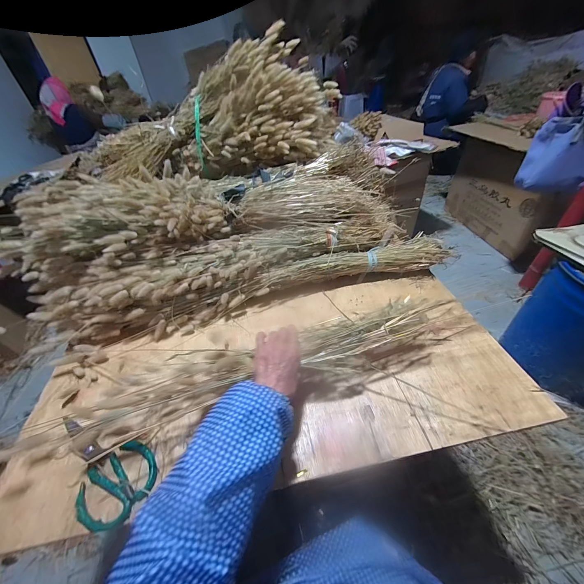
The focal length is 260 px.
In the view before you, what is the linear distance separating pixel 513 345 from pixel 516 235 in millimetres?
772

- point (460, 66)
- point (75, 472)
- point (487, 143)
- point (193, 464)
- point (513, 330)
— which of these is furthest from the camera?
point (460, 66)

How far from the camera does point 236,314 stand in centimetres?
63.8

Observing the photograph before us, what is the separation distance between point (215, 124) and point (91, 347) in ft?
2.443

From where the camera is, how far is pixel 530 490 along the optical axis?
77.7cm

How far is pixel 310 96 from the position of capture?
2.697ft

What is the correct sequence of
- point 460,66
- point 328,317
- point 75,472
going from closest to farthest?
point 75,472, point 328,317, point 460,66

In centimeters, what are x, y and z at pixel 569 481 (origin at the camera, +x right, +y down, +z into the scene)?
(83.7, 57.2, 78.9)

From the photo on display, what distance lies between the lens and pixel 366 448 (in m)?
0.409

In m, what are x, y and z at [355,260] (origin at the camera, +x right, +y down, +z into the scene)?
(0.160, -0.079, 0.656)

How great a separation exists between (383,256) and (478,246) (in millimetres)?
1413

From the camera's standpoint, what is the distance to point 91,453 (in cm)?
42.5

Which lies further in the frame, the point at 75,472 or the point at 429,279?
the point at 429,279

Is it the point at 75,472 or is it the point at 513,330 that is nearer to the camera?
the point at 75,472

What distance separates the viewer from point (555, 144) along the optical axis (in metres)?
1.042

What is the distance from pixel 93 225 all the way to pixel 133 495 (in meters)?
0.537

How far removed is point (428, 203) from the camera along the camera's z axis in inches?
86.52

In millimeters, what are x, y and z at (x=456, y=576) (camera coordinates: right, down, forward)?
(404, 700, 644)

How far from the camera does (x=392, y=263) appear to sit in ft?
2.190

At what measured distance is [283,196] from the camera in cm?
67.0

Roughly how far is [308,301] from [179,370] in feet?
1.075

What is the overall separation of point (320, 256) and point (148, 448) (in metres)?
0.523

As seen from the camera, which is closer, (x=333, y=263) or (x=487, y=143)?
(x=333, y=263)
